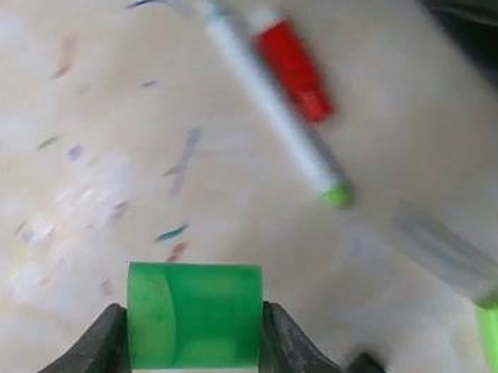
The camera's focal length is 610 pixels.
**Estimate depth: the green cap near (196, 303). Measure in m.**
It's 0.139 m away.

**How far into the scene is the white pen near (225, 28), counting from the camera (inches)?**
Close to 8.0 in.

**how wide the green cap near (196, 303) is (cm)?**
Maybe 3.1 cm.

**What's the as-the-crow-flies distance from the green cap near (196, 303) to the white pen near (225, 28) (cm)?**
Approximately 10.6 cm.

